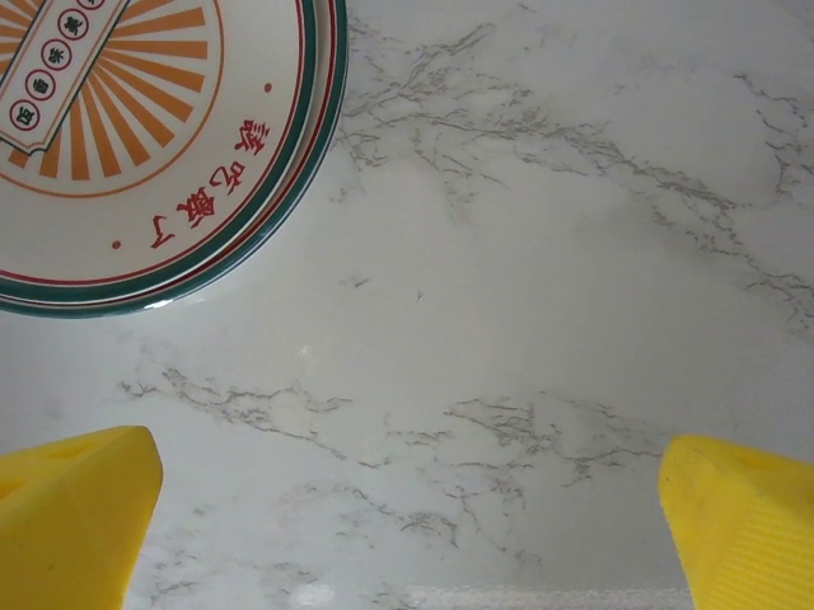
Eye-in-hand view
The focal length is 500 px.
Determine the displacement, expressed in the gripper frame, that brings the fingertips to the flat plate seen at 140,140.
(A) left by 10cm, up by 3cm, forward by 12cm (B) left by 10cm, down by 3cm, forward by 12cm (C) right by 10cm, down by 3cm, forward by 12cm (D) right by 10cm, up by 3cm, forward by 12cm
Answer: A
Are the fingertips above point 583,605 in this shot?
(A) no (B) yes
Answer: B
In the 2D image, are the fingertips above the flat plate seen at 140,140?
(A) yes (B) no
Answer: B
